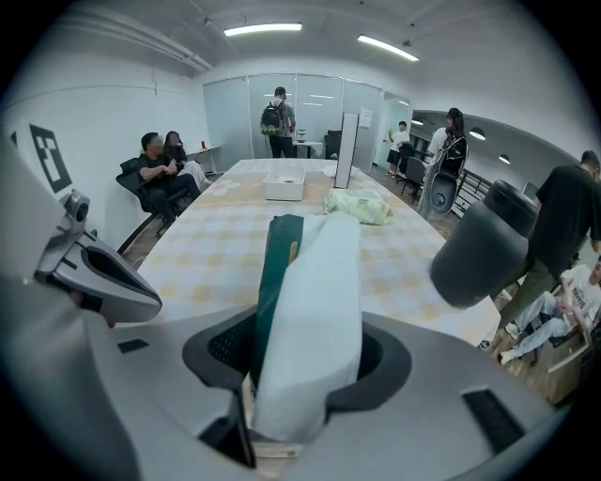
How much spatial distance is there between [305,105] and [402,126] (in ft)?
8.795

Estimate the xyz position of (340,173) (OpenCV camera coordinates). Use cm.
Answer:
(15.3, -23.8, 49.1)

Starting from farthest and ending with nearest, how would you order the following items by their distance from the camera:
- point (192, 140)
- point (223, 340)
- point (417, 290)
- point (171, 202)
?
point (192, 140) → point (171, 202) → point (417, 290) → point (223, 340)

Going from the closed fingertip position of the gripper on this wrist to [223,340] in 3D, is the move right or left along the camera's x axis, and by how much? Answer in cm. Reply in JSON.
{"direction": "left", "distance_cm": 3.4}

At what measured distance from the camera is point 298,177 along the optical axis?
575 mm

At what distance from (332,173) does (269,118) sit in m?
1.844

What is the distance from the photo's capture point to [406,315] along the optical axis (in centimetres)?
17.0

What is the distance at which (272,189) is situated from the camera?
40.9 cm

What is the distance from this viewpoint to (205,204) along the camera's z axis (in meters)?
0.421

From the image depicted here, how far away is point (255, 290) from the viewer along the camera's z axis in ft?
0.671

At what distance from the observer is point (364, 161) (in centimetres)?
352.5

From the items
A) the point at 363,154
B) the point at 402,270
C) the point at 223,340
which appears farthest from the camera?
the point at 363,154

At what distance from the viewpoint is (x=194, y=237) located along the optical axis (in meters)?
0.294

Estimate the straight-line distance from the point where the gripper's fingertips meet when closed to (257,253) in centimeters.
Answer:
17.5

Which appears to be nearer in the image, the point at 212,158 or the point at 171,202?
the point at 171,202

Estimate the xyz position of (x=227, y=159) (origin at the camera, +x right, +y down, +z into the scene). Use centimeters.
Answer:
(-188.0, -205.6, 323.0)

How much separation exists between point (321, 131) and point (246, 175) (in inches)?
135.56

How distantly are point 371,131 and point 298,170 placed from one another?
4079 millimetres

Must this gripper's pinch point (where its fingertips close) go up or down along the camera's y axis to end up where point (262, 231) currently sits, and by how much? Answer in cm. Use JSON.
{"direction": "up", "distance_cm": 6.6}

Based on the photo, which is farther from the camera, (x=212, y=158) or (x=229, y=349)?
(x=212, y=158)

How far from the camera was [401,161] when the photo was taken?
123.37 inches

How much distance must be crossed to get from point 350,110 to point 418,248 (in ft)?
13.648

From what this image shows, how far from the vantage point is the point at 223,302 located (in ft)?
0.610

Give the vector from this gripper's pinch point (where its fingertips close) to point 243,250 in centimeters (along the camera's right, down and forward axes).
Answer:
(-10.3, -2.7, 16.2)

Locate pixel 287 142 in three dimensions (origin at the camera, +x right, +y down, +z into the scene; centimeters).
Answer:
(-18.6, -154.9, 205.8)

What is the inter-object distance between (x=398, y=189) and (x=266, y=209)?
3647mm

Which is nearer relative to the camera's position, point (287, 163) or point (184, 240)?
point (184, 240)
